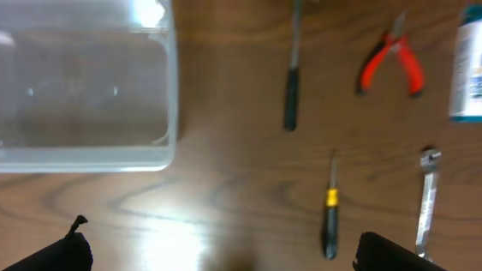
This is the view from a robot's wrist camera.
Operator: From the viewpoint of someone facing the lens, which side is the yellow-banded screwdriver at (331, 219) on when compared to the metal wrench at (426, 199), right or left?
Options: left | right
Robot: right
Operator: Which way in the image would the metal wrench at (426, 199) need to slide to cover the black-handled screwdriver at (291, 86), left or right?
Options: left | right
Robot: left
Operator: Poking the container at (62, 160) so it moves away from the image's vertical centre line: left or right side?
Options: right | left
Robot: right
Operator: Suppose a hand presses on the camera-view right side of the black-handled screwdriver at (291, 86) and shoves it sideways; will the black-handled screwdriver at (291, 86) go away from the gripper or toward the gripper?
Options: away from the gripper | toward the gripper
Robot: toward the gripper
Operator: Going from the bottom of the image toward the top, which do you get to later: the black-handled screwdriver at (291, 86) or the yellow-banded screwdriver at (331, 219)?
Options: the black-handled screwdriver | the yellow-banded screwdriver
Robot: the black-handled screwdriver
